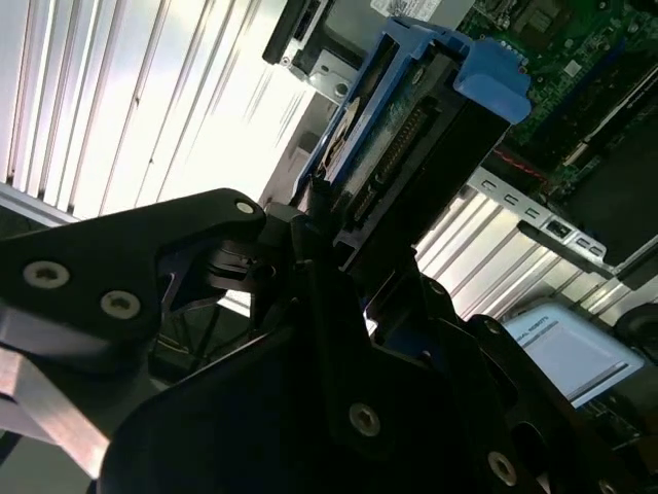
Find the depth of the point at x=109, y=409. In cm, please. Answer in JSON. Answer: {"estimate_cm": 6.3}
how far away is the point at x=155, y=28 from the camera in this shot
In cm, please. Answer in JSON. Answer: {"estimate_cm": 42.3}
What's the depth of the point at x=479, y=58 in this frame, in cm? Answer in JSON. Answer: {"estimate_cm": 10.0}
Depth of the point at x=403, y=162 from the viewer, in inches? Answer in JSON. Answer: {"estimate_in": 4.5}
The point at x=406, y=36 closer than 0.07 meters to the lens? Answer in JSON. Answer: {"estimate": false}
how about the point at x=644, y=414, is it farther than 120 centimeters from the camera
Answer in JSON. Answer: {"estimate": true}
